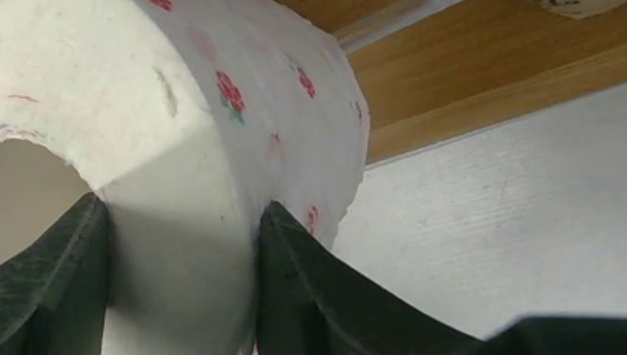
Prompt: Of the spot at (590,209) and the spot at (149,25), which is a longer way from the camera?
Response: spot at (590,209)

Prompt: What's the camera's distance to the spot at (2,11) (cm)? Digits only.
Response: 12.0

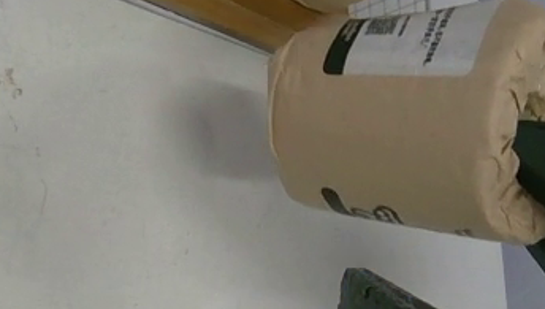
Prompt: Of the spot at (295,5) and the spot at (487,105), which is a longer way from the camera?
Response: spot at (295,5)

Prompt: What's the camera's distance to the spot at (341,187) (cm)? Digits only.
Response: 34.0

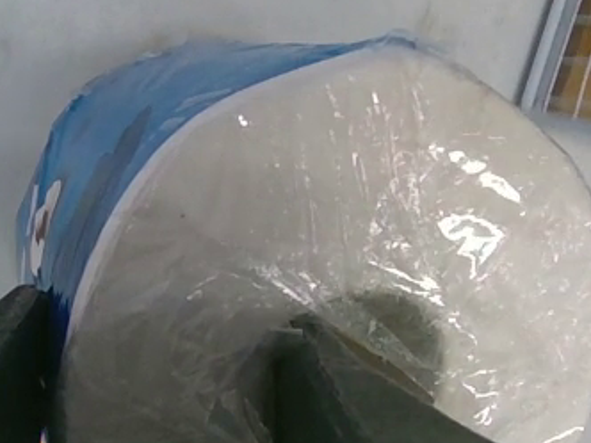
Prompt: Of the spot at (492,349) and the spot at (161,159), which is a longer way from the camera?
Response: spot at (492,349)

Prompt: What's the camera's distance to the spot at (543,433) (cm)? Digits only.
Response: 15.3

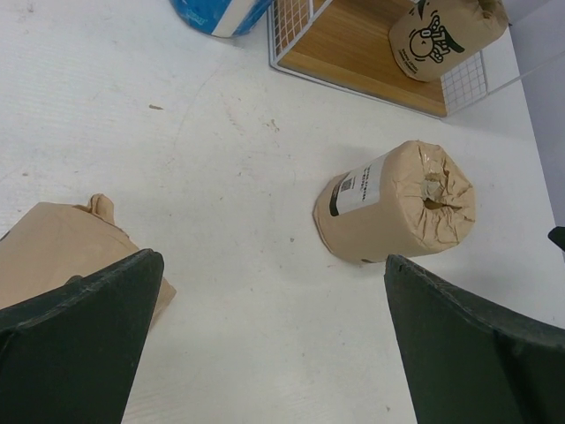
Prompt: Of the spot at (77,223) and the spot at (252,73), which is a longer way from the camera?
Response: spot at (252,73)

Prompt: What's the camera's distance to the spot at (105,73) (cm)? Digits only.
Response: 34.4

